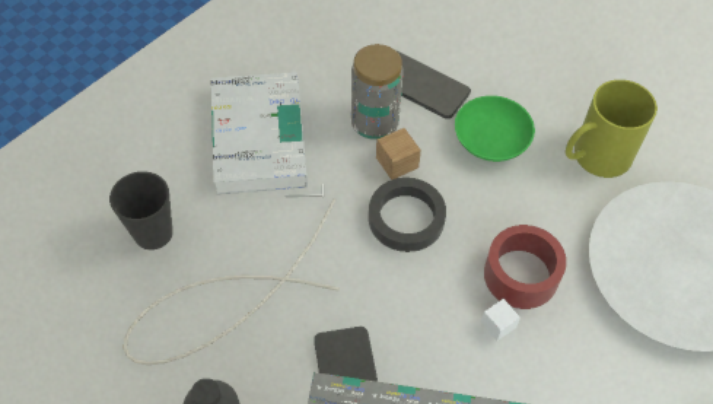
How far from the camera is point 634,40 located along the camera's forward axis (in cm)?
140.2

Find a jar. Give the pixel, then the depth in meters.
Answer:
(376, 91), 1.190 meters

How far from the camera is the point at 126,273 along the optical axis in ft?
3.816

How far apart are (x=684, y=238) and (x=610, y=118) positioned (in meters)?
0.205

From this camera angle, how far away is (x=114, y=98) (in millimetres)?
1324

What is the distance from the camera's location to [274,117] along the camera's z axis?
49.98 inches

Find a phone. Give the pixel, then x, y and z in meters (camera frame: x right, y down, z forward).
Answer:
(432, 88), at (0.115, -0.172, 1.332)

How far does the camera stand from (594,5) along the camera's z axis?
1443 millimetres

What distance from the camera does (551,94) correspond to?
1.340m

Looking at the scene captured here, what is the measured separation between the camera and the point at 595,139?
3.955 ft

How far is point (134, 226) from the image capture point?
3.660ft

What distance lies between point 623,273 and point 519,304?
6.07 inches

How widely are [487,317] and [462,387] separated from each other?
0.094 meters

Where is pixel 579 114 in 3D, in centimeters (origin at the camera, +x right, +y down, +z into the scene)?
(33.6, -13.2, 131.9)

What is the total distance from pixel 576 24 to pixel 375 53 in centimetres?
40.5

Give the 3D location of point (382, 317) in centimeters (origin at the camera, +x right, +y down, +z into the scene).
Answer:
(3.4, 15.0, 113.2)

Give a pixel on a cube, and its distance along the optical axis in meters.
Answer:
(398, 153), 1.219 meters
